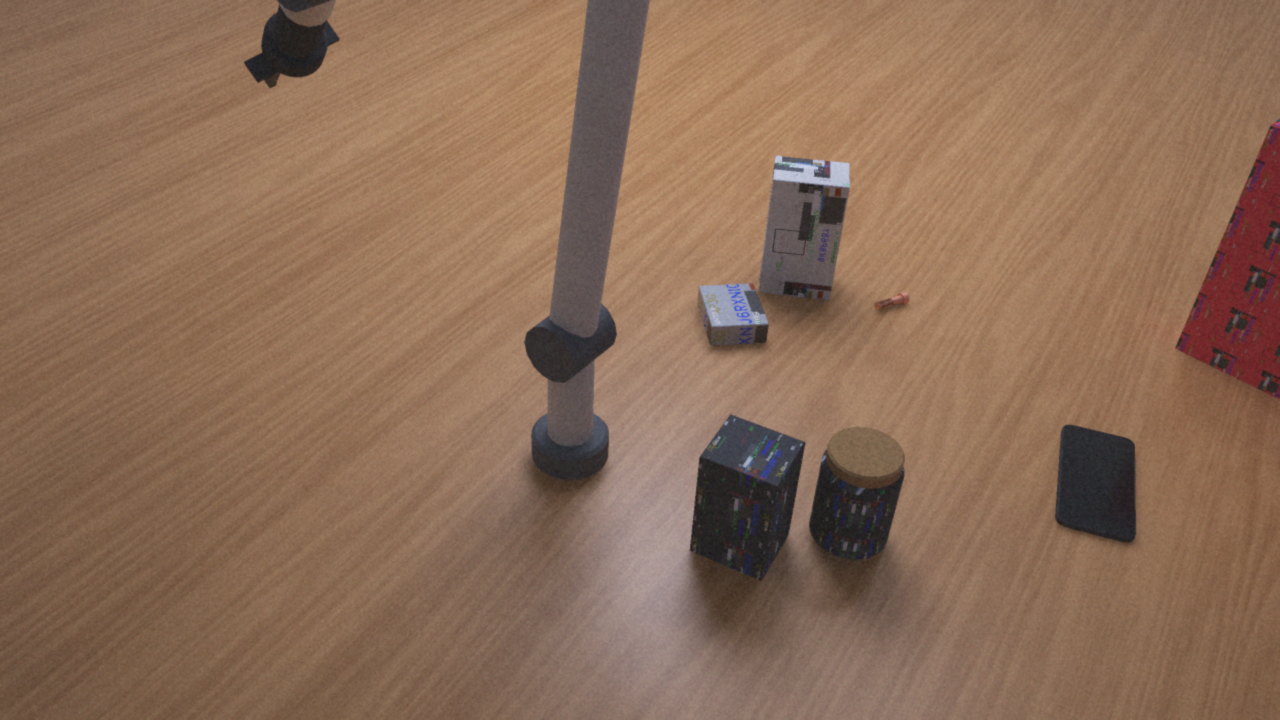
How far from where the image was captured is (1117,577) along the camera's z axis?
108.6cm

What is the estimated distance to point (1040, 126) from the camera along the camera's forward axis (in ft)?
6.042

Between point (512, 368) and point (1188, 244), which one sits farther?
point (1188, 244)

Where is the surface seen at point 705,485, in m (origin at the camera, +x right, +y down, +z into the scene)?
(0.060, 0.114, 1.027)

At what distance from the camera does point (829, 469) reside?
1.047m

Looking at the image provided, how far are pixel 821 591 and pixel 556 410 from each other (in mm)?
310

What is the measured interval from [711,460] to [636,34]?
374mm

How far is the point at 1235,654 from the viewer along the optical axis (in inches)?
40.14

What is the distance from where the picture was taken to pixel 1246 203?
49.00 inches

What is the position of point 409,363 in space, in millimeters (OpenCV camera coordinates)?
(-264, 4, 1293)

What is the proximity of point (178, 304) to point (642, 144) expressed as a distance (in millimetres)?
723

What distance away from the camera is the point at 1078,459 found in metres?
1.203

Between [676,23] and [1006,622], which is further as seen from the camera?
[676,23]

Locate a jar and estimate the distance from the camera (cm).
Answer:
[857,492], 102.9 cm

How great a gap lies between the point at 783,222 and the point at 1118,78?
3.242ft

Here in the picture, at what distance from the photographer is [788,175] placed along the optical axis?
134.2 cm

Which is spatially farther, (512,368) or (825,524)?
(512,368)

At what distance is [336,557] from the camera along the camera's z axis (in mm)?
1063
